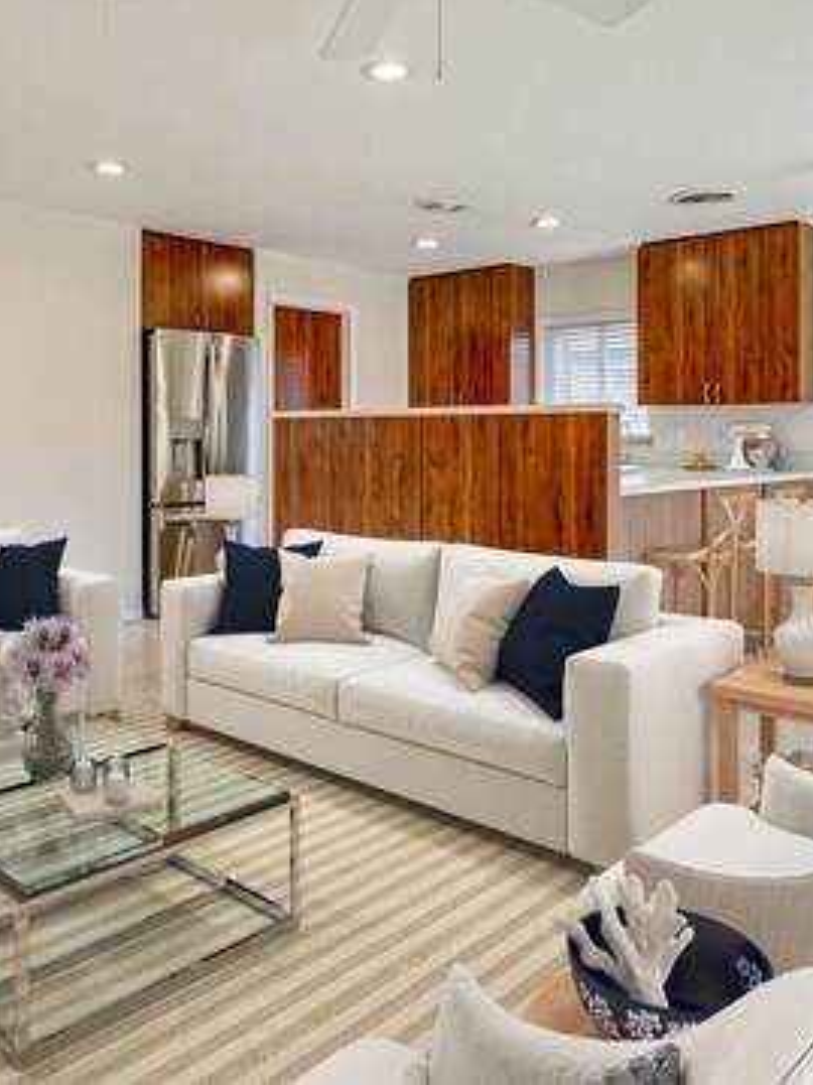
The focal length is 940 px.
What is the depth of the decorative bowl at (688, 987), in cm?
121.5
